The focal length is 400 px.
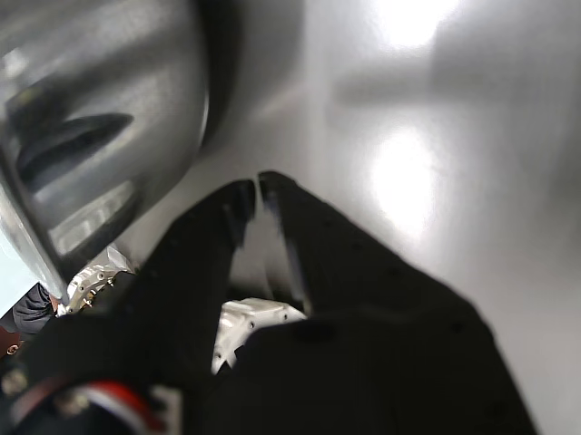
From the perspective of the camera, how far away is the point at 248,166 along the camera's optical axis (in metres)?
0.19

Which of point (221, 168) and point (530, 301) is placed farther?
point (221, 168)

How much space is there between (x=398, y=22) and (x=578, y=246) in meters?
0.10

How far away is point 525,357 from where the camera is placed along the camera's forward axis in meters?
0.14

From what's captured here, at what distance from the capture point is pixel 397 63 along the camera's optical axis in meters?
0.11

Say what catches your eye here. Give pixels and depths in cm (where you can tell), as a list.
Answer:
- table (473, 181): 12.0 cm
- pan (100, 127)

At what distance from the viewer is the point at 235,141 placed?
0.18 metres

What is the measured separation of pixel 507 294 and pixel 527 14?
0.11 metres

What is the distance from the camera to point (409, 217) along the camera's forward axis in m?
0.15

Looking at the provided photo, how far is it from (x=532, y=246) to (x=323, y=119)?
93mm

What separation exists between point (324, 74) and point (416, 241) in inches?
2.92

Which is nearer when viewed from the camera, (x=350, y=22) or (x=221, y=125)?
(x=350, y=22)

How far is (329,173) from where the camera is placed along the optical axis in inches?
6.23

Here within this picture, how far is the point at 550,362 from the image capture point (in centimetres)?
13.4

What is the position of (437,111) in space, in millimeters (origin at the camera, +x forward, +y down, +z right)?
(114, -35, 50)

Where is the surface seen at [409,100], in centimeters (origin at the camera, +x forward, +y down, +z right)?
(11.8, -4.0, 4.2)

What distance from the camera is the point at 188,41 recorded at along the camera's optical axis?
12.4 centimetres
